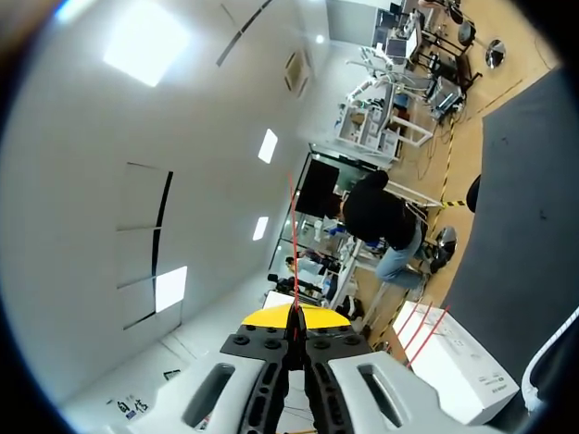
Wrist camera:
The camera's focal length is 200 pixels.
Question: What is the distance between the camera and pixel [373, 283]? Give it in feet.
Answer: 9.4 feet

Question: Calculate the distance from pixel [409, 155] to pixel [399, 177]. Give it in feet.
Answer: 1.6 feet

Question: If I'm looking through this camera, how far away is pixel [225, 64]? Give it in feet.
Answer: 5.4 feet

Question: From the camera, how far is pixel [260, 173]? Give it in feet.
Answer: 12.4 feet

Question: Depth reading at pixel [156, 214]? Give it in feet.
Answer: 5.4 feet

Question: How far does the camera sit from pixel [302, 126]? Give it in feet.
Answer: 15.3 feet

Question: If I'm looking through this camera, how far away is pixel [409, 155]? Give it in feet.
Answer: 9.9 feet

